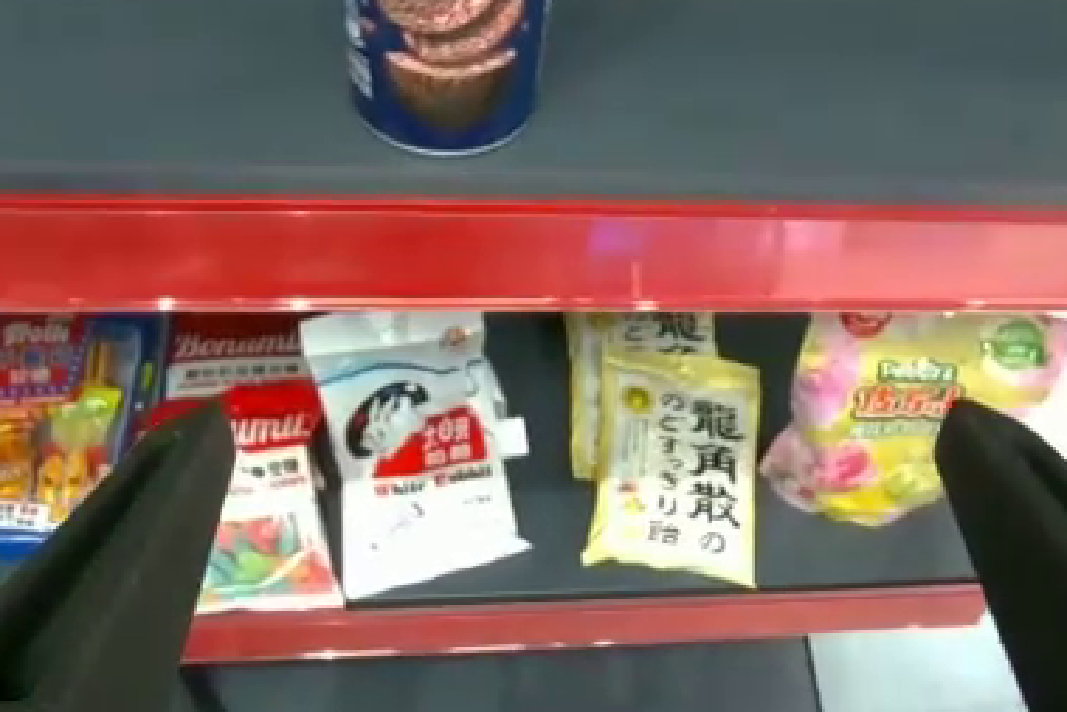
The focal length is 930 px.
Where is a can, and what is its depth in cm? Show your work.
Position in the image: (440, 12)
Edge pixels: (350, 56), (539, 56)
Apparent span = 539 - 350 = 189 px
Physical span ≈ 6.1 cm
Distance = focal length · physical span / apparent span = 930 · 6.1 / 189 = 30.0 cm
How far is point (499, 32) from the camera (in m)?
0.286
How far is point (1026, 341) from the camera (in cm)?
61.7
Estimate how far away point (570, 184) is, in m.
0.322
